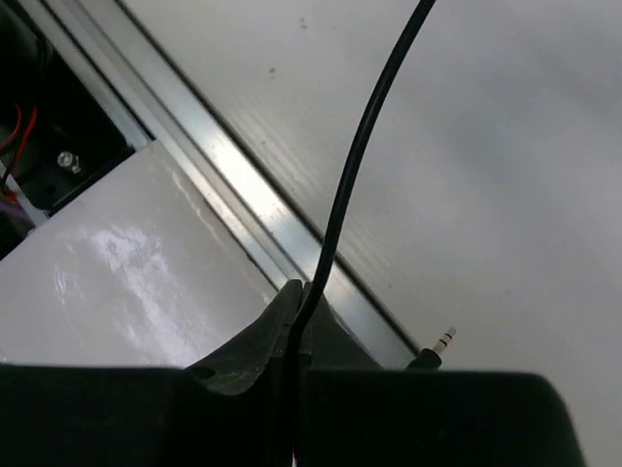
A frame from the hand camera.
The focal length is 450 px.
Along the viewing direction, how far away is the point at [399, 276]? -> It's roughly 10.4in from the lens.
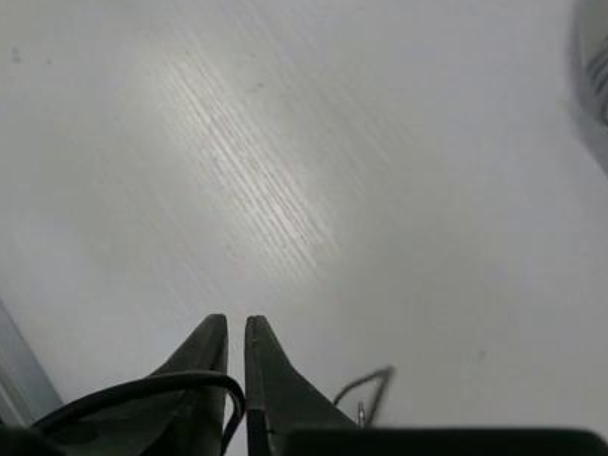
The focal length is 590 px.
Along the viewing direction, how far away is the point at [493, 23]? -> It's roughly 13.0in from the lens.
